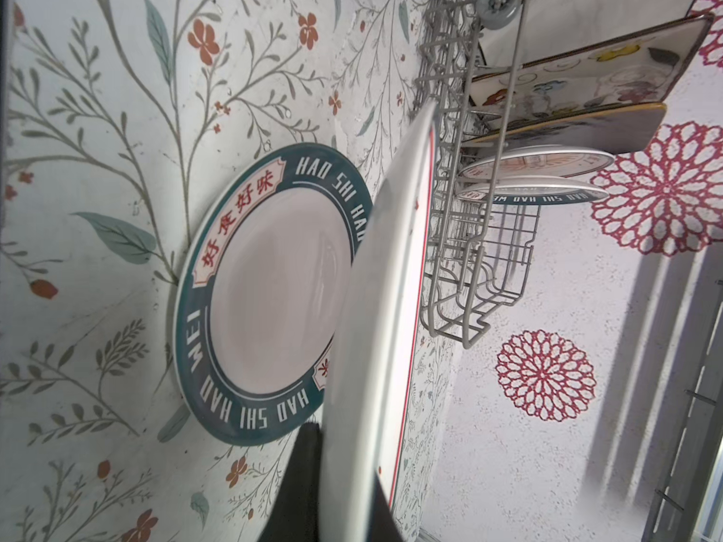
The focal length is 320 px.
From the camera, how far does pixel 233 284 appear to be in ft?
0.562

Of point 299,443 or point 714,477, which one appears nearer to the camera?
point 299,443

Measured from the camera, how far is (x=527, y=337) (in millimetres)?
714

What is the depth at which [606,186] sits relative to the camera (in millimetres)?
636

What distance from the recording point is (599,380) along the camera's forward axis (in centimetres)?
65.8

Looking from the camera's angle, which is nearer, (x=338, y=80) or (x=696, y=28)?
(x=338, y=80)

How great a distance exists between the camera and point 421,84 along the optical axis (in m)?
0.344

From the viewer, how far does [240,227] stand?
6.48 inches

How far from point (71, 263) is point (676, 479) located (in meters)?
0.765

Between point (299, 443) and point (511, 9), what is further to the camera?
point (511, 9)

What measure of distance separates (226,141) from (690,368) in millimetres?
782

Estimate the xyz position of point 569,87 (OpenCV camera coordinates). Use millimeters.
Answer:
(256, -215, 419)

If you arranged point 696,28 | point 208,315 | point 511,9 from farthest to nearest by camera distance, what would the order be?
point 696,28
point 511,9
point 208,315

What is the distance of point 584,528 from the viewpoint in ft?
2.233

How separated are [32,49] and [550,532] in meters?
0.963

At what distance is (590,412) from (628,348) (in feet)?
0.440

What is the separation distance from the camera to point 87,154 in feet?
0.374

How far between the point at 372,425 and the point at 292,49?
0.201 m

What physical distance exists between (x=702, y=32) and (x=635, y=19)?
4.74 inches

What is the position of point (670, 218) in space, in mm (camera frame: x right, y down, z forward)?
(520, -86, 599)

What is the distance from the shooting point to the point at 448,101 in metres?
0.404

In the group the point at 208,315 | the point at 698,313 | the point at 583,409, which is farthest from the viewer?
the point at 583,409

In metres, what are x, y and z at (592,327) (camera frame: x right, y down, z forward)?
(0.432, 0.098, 0.659)
